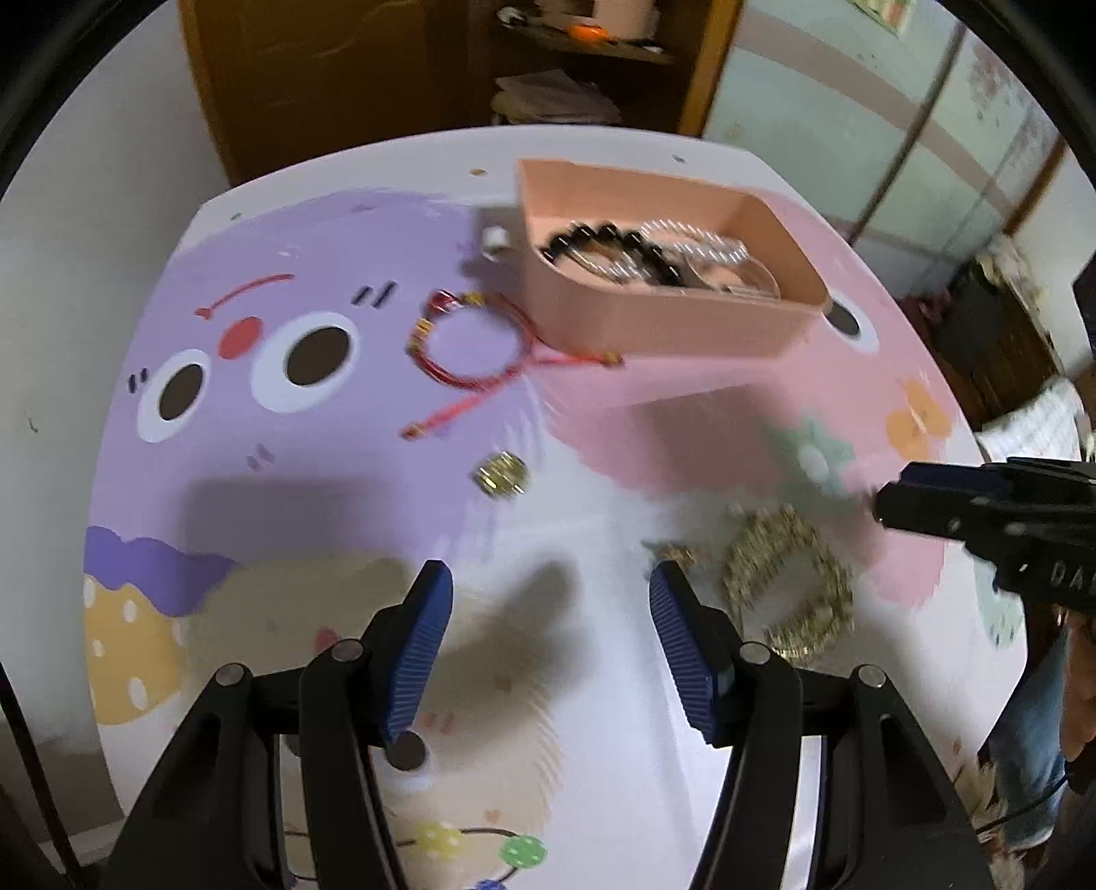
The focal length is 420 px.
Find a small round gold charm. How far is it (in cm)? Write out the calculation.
Position in the image: (504, 474)
Edges: (486, 494), (520, 459)
Span in pixels = √((520 - 486)² + (494 - 459)²) = 49 px
Actual span ≈ 2.0 cm
Depth = focal length · actual span / span in pixels = 420 · 2.0 / 49 = 17.1 cm
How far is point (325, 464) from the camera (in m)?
0.172
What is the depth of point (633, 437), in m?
0.190
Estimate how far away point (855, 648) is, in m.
0.154
